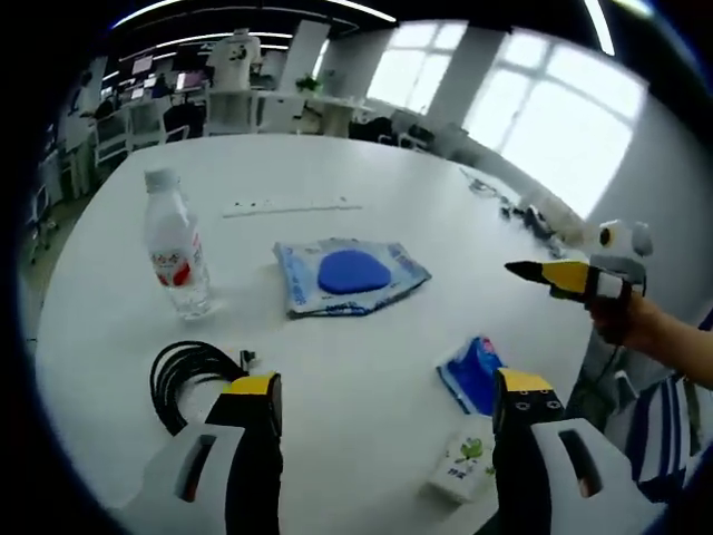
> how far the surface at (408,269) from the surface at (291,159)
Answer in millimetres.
495
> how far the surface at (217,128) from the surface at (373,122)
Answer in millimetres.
1598
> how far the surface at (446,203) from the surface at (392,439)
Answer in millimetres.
672
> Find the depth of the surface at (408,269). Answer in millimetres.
378
